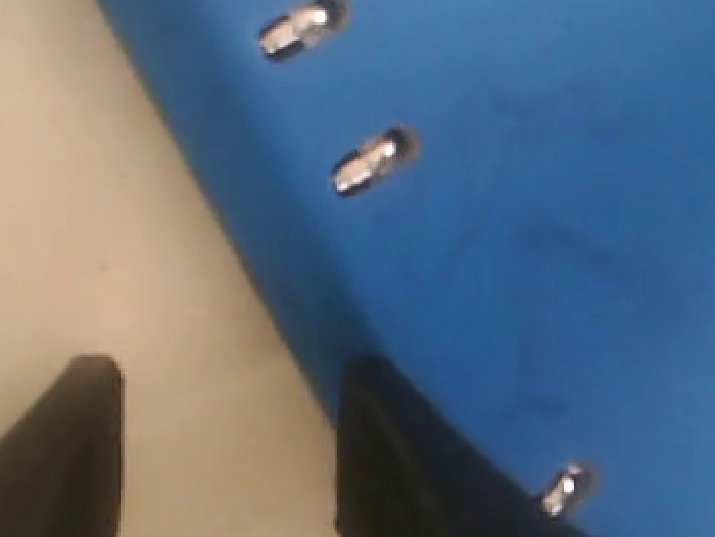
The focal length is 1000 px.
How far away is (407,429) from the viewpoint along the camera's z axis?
10.3 cm

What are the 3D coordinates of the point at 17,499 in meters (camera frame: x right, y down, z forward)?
(-0.028, 0.019, 0.082)

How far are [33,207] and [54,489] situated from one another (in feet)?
0.172

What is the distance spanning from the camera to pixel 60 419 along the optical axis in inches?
3.82

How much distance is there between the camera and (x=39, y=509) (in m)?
0.080

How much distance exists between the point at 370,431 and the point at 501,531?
1.19 inches

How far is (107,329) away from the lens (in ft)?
0.429

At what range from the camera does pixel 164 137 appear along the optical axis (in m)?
0.138

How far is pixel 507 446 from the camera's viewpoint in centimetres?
13.9

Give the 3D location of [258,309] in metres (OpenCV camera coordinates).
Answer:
(-0.014, 0.006, 0.143)

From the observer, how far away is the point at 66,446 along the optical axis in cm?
9.2

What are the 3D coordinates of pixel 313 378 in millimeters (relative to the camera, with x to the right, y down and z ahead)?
(-6, 16, 146)

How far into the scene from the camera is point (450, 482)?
93 millimetres

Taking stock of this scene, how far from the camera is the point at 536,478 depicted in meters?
0.142
